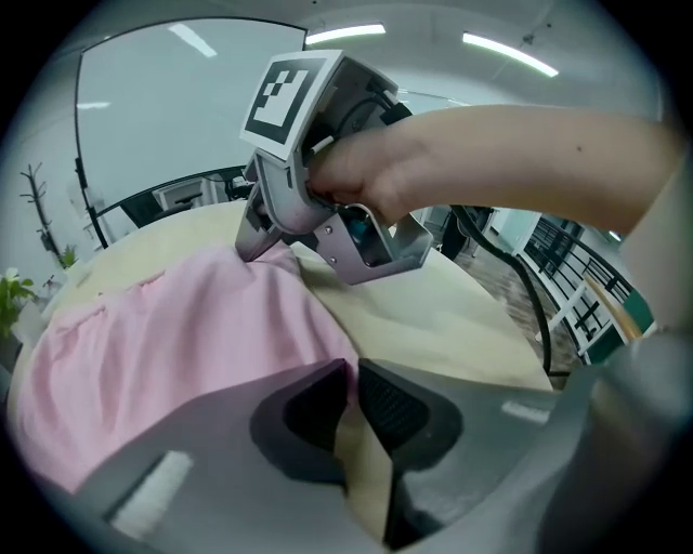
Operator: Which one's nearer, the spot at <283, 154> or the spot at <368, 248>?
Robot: The spot at <283, 154>
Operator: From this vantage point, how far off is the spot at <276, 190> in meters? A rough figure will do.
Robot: 0.09 meters
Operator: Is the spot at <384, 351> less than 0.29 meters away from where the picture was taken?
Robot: Yes
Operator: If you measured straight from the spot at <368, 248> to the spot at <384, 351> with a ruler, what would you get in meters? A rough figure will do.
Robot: 0.08 meters
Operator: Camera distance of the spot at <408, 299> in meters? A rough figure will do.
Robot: 0.18 meters
